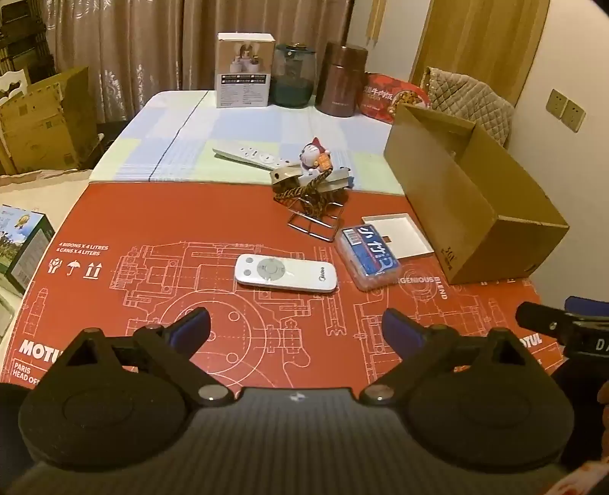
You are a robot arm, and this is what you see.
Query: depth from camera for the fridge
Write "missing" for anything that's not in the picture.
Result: missing
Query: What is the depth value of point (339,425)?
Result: roughly 5.0 cm
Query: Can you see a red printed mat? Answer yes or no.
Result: yes
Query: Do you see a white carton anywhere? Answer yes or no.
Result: yes
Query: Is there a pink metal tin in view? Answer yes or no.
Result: no
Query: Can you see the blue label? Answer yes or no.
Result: yes
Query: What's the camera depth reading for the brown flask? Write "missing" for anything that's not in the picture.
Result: roughly 61.8 cm
